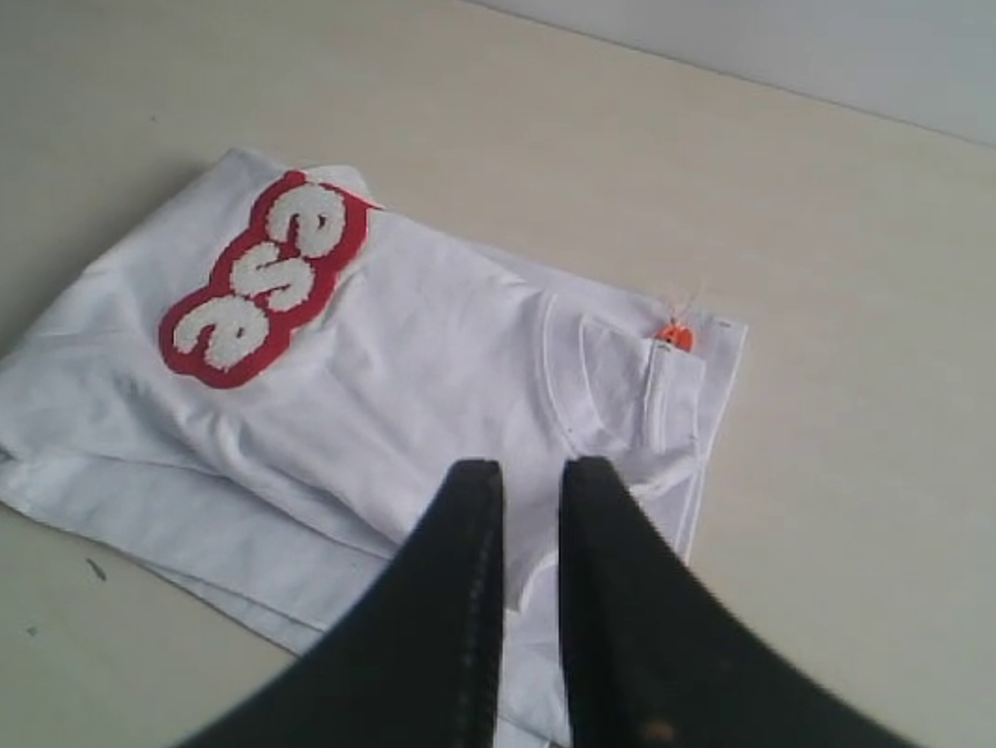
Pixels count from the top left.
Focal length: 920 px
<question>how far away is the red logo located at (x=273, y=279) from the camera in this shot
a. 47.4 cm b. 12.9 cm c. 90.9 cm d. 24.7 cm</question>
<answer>a</answer>
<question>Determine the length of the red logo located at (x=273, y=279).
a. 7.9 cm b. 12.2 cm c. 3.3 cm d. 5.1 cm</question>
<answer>b</answer>
